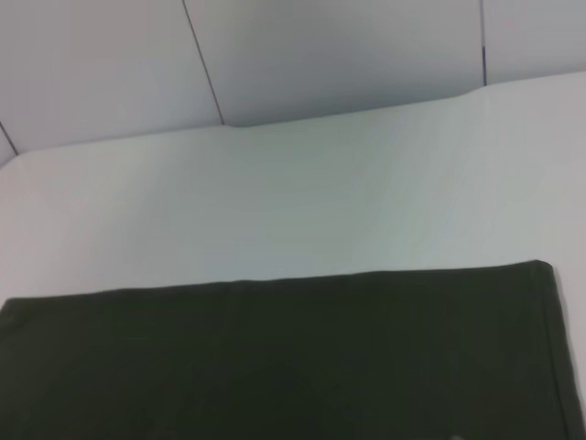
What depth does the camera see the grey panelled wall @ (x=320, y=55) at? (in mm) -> approximately 785 mm
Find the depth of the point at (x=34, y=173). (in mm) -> approximately 882 mm
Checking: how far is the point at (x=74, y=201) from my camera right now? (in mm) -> approximately 770 mm
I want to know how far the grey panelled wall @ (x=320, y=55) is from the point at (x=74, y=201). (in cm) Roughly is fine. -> approximately 40 cm
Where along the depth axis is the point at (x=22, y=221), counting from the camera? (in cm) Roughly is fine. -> approximately 75 cm
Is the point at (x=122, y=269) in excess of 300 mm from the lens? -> yes
